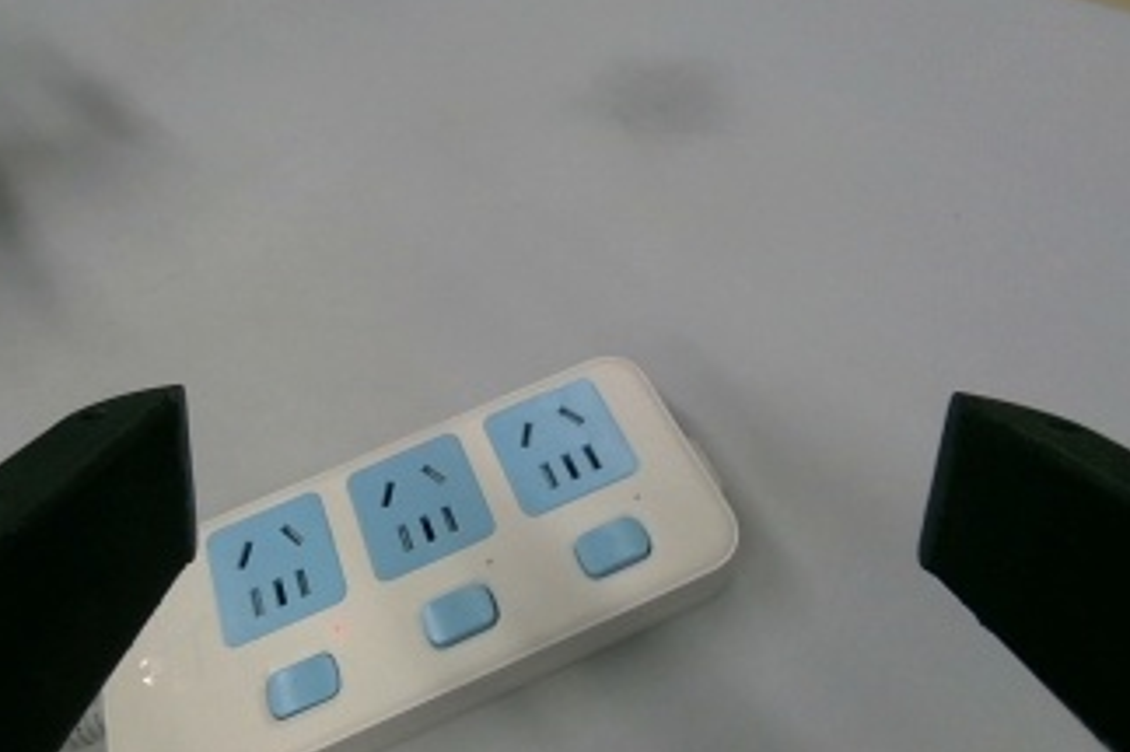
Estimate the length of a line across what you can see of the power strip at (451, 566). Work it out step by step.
Physical size ≈ 16.5 cm
Opposite edges: (109, 713), (701, 460)
Size in pixels = √((701 − 109)² + (713 − 460)²) = 644 px
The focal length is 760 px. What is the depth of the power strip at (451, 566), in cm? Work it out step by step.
Depth = focal length × physical size ÷ size in pixels = 760 × 16.5 ÷ 644 = 19.5 cm
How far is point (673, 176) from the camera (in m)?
0.30
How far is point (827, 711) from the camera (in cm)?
19.0
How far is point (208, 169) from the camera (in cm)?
35.5
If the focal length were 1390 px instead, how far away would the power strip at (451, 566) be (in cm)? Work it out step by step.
Depth = focal length × physical size ÷ size in pixels = 1390 × 16.5 ÷ 644 = 35.6 cm
